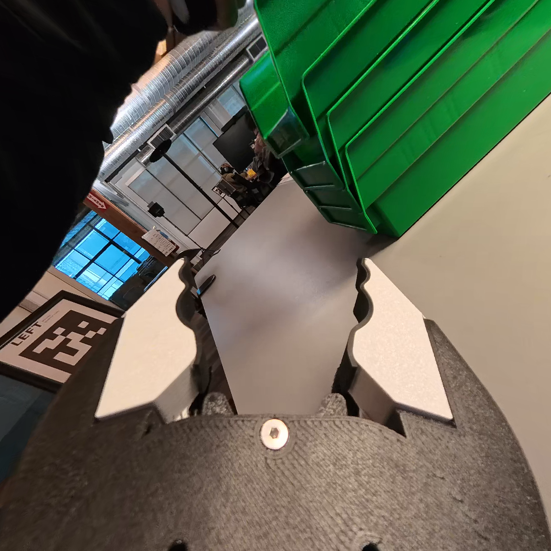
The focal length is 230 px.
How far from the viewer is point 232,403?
241mm

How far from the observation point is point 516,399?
101 millimetres

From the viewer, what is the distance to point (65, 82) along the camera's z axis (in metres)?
0.180

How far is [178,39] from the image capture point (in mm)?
4314

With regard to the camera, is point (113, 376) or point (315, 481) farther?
point (113, 376)

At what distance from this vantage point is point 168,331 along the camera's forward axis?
79 millimetres

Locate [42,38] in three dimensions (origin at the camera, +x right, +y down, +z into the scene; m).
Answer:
(-0.163, -0.166, 0.162)

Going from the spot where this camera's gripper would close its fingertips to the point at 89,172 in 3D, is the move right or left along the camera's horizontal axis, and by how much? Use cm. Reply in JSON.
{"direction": "left", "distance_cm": 18.5}

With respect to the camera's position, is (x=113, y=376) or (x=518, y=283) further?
(x=518, y=283)

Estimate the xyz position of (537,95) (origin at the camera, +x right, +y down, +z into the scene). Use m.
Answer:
(0.233, -0.160, 0.205)

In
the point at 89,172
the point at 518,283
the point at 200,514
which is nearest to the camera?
the point at 200,514

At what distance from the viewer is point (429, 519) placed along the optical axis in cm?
4.0

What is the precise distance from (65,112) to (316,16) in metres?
0.204

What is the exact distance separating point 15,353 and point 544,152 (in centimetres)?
98.0

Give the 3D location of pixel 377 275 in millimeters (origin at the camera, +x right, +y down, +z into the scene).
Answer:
(49, 0, 111)

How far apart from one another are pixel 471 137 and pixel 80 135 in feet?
1.129

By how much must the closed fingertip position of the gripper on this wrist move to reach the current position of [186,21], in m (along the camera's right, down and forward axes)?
(-0.075, -0.202, 0.044)

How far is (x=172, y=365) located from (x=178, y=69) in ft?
18.723

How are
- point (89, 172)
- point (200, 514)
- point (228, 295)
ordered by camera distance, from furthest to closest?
1. point (228, 295)
2. point (89, 172)
3. point (200, 514)

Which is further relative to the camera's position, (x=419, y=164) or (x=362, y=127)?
(x=419, y=164)

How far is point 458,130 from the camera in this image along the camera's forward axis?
19.5 centimetres

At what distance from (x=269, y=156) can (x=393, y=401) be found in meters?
2.360

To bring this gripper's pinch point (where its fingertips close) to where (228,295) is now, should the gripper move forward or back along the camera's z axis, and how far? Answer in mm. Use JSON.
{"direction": "forward", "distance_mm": 310}

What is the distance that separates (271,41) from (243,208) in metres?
4.910

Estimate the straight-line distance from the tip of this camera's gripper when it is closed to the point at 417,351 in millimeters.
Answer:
100

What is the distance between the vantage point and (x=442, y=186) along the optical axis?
211 mm

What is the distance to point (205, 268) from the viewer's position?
31.92 inches
